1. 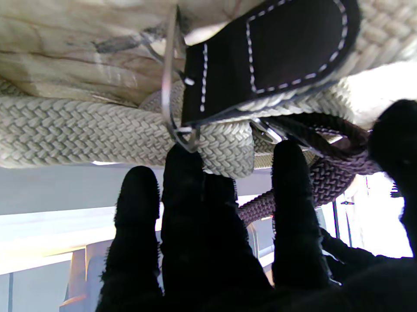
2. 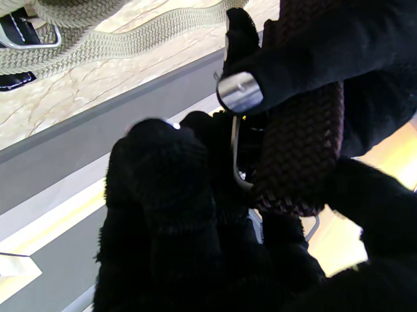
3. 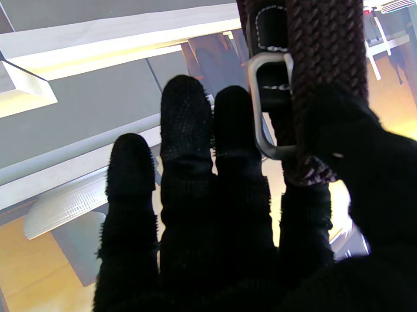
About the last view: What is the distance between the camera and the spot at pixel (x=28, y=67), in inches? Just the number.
12.9
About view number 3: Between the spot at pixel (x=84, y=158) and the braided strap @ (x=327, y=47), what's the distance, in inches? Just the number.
13.1
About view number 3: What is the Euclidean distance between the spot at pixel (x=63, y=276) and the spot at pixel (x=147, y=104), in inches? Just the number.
10.1
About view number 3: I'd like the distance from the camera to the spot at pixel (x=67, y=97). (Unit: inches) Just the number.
13.5
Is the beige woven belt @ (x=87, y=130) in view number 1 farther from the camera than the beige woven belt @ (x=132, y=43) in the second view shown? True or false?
false
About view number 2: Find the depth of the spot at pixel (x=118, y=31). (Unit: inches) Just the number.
11.5
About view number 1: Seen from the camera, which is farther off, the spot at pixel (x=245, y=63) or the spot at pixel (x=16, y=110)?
spot at pixel (x=16, y=110)
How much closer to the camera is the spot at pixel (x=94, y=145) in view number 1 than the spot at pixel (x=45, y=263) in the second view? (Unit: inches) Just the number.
9.3
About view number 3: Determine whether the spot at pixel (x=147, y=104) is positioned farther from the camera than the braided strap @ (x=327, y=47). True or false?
true
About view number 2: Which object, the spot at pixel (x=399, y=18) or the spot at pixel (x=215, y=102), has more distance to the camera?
spot at pixel (x=215, y=102)
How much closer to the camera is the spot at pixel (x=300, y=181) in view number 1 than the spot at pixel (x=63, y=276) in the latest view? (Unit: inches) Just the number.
8.5
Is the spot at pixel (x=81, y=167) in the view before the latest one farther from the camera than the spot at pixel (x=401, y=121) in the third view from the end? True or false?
true
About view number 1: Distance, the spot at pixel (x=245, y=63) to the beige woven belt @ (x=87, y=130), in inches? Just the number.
3.1
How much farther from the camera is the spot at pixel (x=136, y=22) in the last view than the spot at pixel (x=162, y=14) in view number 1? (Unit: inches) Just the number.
11.8
